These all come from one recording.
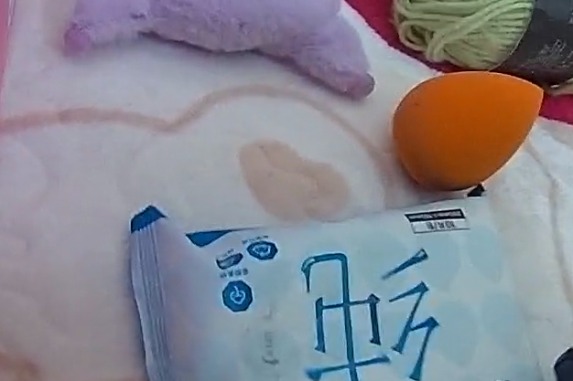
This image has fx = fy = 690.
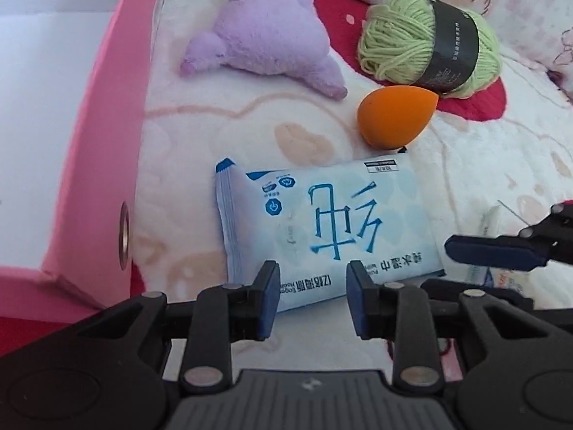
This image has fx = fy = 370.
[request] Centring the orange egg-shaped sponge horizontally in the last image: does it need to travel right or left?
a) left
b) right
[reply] a
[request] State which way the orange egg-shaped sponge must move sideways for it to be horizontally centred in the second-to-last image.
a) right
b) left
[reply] b
